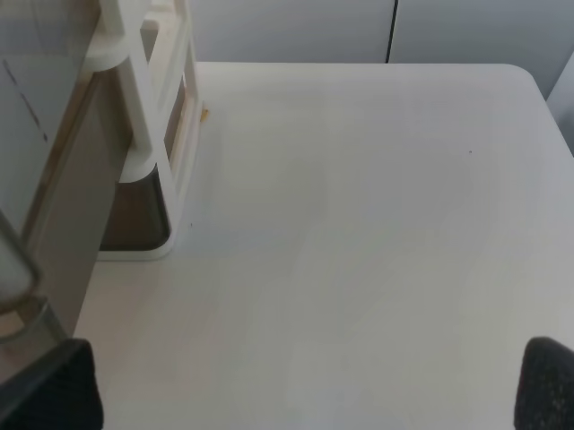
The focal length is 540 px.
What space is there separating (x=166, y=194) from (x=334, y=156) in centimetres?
18.6

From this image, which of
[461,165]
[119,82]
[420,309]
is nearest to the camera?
[119,82]

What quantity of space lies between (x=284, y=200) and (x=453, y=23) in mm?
336

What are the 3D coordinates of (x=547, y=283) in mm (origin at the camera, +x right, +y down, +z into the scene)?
(208, 54, 444)

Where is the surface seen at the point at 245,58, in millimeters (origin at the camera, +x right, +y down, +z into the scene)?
(-54, -196, 681)

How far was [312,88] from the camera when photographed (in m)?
0.59

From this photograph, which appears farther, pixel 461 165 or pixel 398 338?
pixel 461 165

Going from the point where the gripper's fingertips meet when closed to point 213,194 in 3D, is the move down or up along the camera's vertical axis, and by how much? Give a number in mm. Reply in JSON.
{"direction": "up", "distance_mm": 49}

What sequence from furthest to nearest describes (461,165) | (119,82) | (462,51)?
(462,51) > (461,165) > (119,82)

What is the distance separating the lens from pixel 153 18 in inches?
17.88

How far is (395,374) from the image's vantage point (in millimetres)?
390

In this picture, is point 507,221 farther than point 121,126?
Yes

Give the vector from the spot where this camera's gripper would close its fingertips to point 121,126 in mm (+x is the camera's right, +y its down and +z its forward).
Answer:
(-110, -88, 234)

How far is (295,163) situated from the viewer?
0.52 m

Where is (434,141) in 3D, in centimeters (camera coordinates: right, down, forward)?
(14.4, -7.4, 54.5)

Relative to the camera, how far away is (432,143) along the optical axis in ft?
1.78

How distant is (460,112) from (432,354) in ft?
0.92

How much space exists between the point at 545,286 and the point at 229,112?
33.5 centimetres

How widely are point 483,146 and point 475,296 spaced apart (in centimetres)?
17.7

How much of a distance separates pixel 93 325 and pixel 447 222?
30.2 cm

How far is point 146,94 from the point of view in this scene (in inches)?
13.76

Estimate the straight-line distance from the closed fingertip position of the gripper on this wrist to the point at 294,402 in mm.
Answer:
273

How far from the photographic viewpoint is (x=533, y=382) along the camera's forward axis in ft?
0.31

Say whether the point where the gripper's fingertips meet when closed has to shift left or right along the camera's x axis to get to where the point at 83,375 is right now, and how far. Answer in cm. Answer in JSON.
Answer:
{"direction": "left", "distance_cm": 4.0}

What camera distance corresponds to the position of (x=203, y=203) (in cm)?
48.5

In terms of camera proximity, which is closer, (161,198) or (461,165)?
(161,198)

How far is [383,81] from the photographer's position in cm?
60.3
